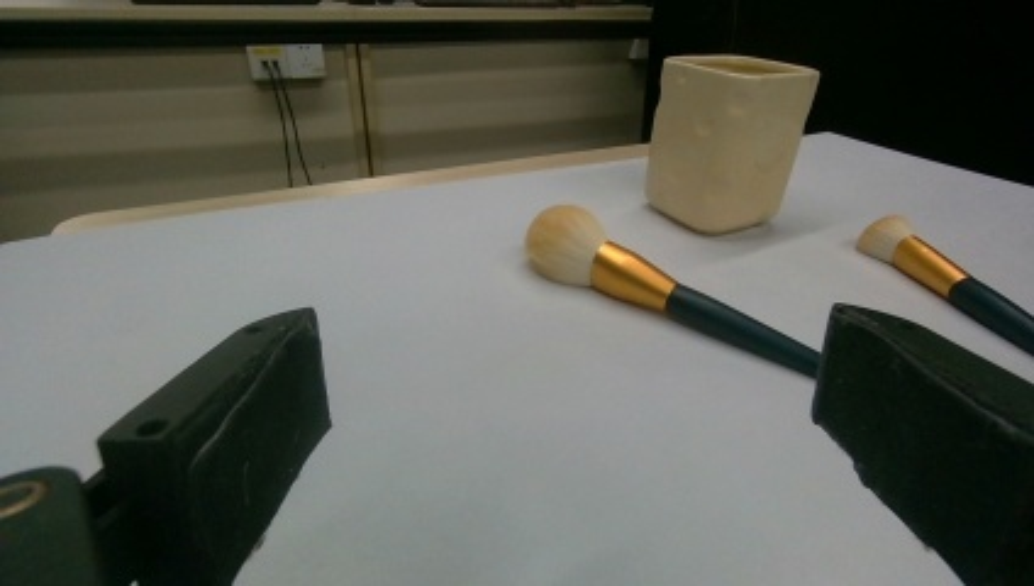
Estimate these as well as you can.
Query: Measure longest side of the gold ferrule at pixel 630,279.
Result: About 0.045 m.
Query: Quick check: width of the gold ferrule at pixel 630,279?
Result: That'd be about 0.024 m.
Query: What's the actual width across the cup?
Result: Maybe 0.095 m.
